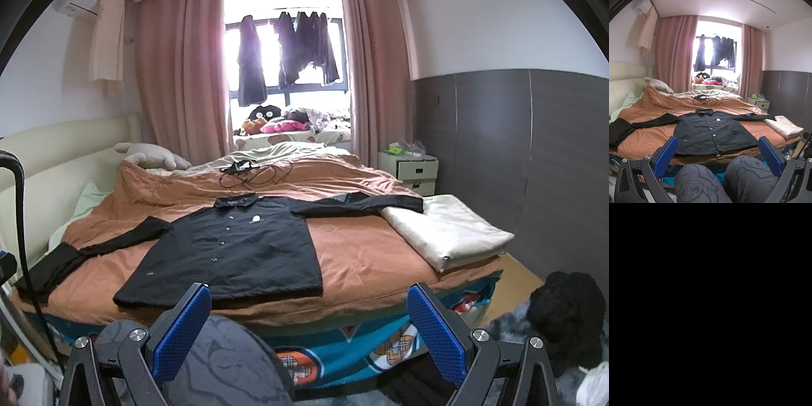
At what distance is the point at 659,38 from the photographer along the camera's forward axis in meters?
1.599

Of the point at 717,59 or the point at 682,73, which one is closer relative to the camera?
the point at 682,73

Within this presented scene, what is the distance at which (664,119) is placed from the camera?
745mm

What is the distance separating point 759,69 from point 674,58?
2.036 m

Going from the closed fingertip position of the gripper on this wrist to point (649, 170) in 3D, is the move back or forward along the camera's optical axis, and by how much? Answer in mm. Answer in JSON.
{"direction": "back", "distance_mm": 76}

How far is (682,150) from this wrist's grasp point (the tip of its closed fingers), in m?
0.359

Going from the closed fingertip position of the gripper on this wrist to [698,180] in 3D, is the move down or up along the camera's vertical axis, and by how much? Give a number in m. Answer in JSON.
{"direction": "down", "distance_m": 0.186}

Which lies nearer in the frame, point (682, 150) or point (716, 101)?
point (682, 150)

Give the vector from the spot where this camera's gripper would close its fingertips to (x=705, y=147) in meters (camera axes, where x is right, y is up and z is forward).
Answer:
(-0.036, -0.189, 0.327)

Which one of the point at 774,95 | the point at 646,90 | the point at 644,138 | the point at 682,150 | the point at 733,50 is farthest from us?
the point at 733,50

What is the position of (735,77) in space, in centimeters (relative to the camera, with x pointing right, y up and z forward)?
(69.8, 67.2, 258.4)

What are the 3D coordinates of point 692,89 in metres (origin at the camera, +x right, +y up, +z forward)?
(-0.393, 0.274, 2.080)

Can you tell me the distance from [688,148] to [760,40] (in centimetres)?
285.6

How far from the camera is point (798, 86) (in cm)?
116.2

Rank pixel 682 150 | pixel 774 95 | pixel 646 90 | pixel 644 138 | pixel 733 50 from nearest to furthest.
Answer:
pixel 682 150 → pixel 644 138 → pixel 646 90 → pixel 774 95 → pixel 733 50

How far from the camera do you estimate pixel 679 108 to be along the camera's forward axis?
109.7cm

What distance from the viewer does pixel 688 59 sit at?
188.6 cm

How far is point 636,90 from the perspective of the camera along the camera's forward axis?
1194 millimetres

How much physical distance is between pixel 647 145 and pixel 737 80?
2.478 m

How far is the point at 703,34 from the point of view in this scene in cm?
215.5

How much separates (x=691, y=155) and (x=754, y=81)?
227.1cm

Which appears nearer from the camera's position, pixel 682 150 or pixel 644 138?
pixel 682 150

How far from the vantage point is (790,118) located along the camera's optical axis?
1.314 m

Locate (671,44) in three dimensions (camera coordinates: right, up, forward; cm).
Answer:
(-85.8, 124.8, 171.7)

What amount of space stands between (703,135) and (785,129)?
0.643 m

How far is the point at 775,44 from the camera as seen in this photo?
5.395 ft

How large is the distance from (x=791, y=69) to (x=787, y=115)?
90.2 centimetres
